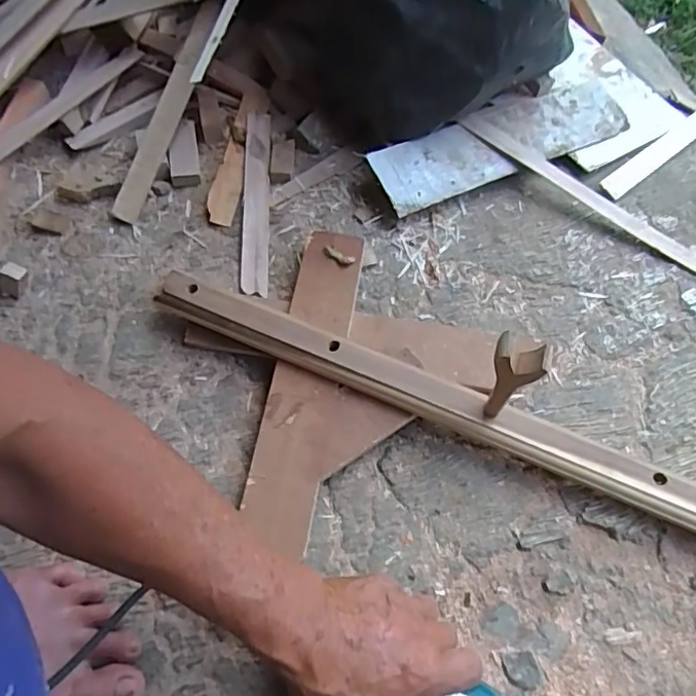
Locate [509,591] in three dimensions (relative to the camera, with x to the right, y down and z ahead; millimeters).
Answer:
(136, 205, 488)

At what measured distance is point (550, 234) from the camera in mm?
650

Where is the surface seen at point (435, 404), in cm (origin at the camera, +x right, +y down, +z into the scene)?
(7.8, 5.0, 51.3)

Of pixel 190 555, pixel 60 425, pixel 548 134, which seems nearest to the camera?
pixel 60 425

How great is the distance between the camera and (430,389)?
51.7cm

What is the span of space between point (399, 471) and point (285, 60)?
0.509 metres

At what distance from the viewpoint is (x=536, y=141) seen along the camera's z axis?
0.680 m

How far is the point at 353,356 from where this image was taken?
1.753 feet

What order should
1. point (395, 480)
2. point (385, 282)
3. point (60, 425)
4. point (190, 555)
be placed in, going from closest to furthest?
point (60, 425) → point (190, 555) → point (395, 480) → point (385, 282)

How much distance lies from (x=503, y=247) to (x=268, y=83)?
0.360 m

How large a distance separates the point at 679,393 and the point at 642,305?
0.101 m

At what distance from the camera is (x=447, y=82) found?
1.950 feet

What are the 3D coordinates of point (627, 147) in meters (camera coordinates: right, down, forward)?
(0.346, -0.248, 0.704)

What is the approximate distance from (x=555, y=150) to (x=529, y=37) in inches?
5.40

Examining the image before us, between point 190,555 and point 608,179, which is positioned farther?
point 608,179

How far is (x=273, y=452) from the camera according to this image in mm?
518

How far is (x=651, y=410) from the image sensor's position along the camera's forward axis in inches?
21.60

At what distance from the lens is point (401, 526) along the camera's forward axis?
0.509 meters

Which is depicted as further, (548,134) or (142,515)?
(548,134)

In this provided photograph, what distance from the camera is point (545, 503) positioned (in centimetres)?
51.4

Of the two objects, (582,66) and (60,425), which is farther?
(582,66)

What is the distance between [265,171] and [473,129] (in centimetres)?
24.7

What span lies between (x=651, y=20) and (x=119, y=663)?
4.003ft
